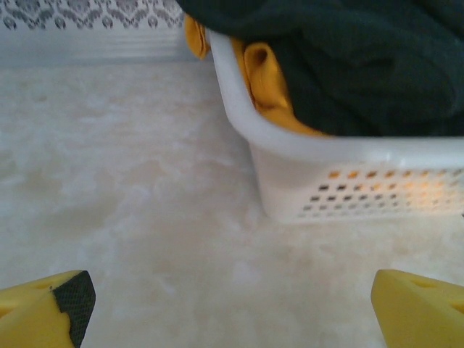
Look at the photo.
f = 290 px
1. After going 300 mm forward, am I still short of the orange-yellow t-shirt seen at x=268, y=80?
no
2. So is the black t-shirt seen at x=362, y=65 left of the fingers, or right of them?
right
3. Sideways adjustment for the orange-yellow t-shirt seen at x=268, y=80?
23 mm right
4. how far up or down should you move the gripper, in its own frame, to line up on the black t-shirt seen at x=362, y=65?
62 mm up
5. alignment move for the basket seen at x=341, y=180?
58 mm right, 4 mm up
